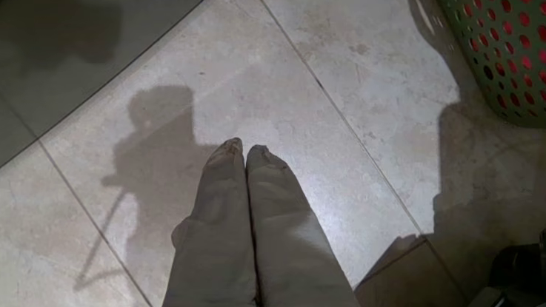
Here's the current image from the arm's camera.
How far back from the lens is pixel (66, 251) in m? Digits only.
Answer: 0.582
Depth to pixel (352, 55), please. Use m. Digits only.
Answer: 0.628
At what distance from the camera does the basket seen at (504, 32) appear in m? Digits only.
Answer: 0.520
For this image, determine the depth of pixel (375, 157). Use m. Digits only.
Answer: 0.627
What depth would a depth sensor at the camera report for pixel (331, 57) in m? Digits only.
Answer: 0.625
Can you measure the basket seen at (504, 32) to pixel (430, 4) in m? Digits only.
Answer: 0.138
